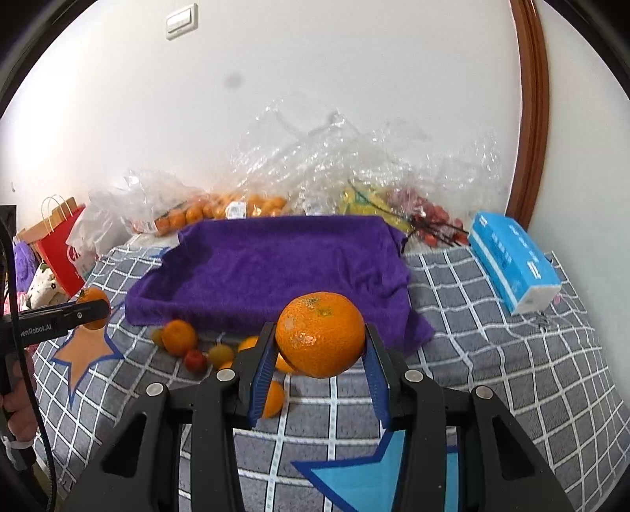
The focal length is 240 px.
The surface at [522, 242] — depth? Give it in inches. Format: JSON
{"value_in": 9.8}

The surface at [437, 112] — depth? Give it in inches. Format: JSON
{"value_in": 15.0}

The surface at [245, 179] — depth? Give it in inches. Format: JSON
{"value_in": 17.6}

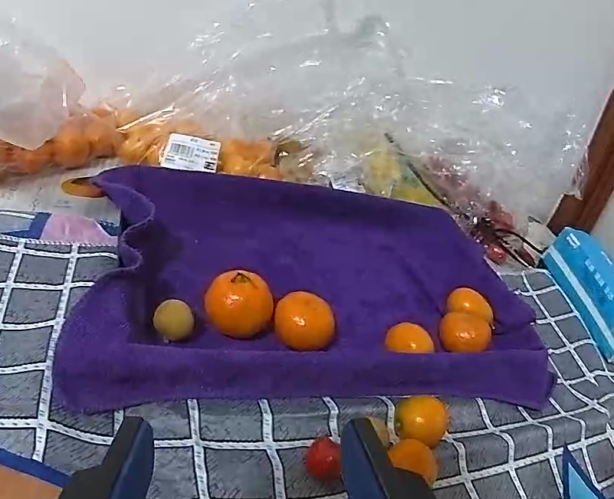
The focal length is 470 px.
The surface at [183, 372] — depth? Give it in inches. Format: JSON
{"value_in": 9.4}

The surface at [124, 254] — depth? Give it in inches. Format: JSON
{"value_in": 10.9}

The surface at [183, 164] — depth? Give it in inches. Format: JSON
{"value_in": 17.6}

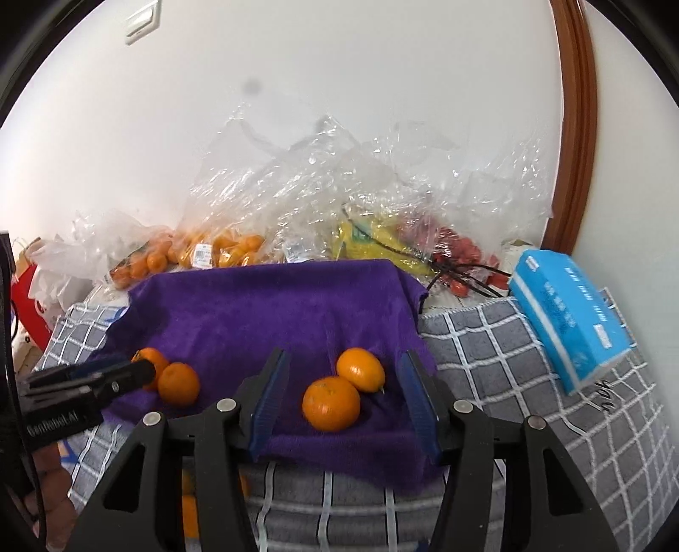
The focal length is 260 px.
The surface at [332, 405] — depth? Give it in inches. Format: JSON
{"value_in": 6.6}

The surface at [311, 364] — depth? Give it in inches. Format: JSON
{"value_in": 9.0}

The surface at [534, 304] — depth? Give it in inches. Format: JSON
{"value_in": 8.8}

